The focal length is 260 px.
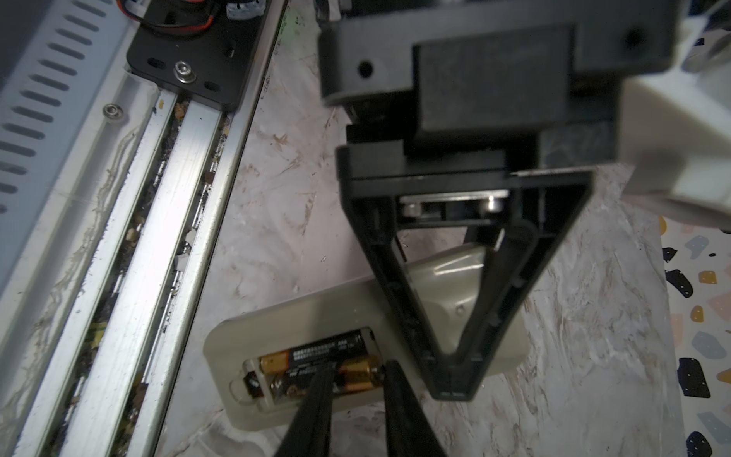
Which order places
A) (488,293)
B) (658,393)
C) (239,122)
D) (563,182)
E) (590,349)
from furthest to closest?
(658,393)
(590,349)
(239,122)
(488,293)
(563,182)

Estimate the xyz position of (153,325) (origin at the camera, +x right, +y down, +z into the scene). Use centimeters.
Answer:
(-13.6, 5.8, 16.4)

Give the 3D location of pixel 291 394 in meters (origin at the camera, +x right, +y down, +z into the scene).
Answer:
(-0.030, 0.064, 0.108)

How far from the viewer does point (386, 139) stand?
7.0 centimetres

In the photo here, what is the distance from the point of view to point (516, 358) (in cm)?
10.0

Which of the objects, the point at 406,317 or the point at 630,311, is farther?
the point at 630,311

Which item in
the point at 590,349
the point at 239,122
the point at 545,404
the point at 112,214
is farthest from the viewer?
the point at 590,349

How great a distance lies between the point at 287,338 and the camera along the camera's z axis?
4.12 inches

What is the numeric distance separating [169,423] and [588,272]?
1.620 feet

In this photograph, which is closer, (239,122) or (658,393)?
(239,122)

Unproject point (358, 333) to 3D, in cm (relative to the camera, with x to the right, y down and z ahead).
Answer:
(-0.3, 3.8, 10.2)

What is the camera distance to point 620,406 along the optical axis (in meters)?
0.362

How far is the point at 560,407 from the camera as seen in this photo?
0.310m

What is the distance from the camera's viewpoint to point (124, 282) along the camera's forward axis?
162 mm

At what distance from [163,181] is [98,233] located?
0.047 m

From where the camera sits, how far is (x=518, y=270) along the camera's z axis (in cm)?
7.7

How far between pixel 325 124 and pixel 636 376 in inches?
21.33

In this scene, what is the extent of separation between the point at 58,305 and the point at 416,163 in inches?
8.37

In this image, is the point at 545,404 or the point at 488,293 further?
the point at 545,404

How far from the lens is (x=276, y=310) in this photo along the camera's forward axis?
0.109 metres

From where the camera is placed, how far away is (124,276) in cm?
16.2

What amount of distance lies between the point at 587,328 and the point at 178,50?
1.730 feet

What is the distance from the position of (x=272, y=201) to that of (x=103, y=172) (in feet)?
0.342
